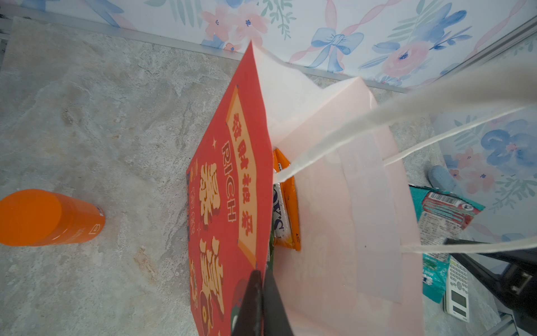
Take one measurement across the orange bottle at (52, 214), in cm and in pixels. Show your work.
Actual size ≈ 5.2 cm
Edges: (52, 192), (52, 244)
Apparent size = 244 − 192 = 52 px
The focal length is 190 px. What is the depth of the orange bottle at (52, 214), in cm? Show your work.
Depth = focal length × actual size / apparent size = 190 × 5.2 / 52 = 19.0 cm
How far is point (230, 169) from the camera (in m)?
0.136
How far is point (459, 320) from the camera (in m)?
0.485
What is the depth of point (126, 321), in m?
0.264
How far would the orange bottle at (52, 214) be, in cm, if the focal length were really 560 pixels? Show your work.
Depth = focal length × actual size / apparent size = 560 × 5.2 / 52 = 56.0 cm
